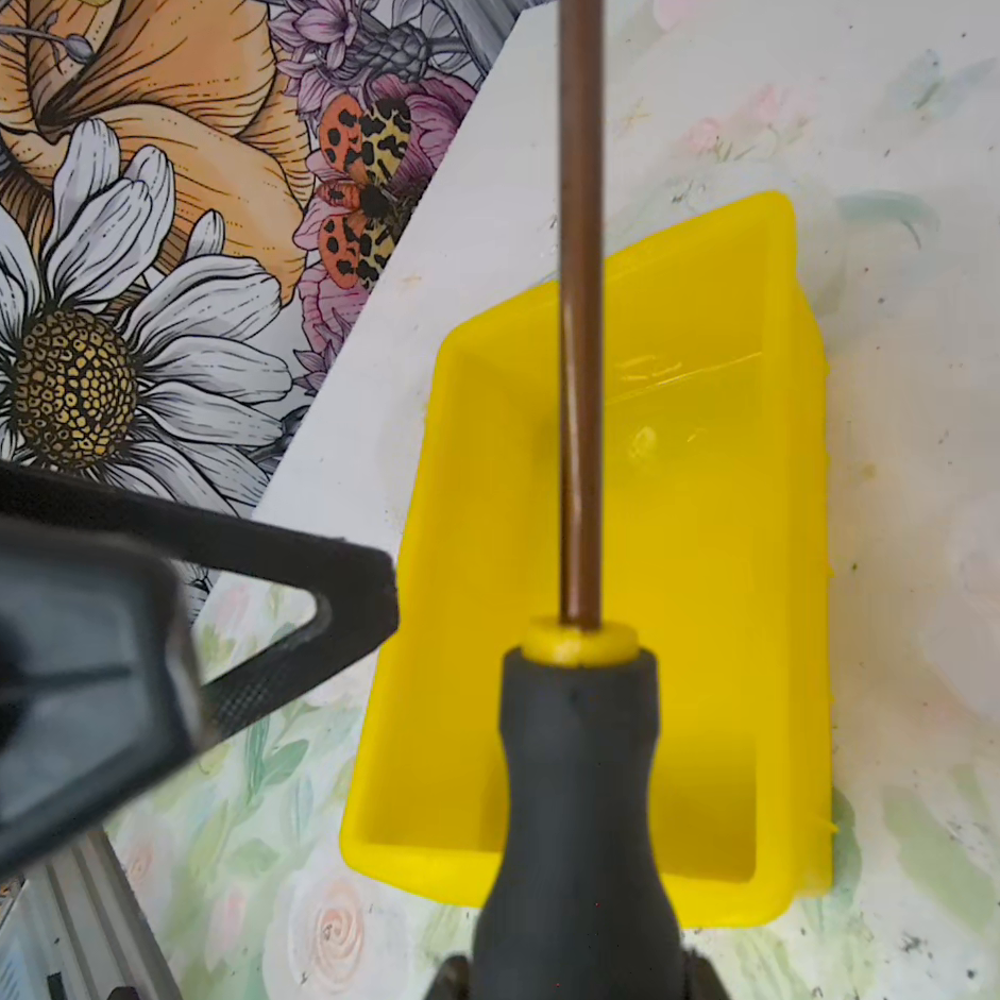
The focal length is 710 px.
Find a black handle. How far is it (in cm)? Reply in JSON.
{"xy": [578, 937], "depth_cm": 7.4}
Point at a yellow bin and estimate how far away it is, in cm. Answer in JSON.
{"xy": [713, 379], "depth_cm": 34.0}
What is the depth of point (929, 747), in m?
0.242
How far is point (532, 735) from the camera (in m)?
0.077
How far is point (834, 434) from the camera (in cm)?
30.2
